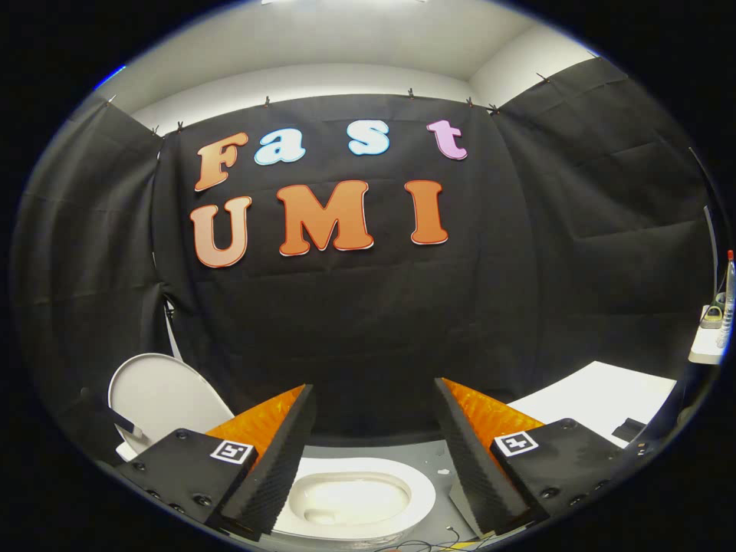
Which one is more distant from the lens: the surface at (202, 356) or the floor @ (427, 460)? surface at (202, 356)
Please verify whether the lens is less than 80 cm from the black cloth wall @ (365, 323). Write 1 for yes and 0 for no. 0
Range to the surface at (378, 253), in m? 1.072
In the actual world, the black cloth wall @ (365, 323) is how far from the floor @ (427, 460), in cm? 99.6
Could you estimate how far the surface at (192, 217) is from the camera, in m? 1.039
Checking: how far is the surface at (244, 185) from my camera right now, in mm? 1044
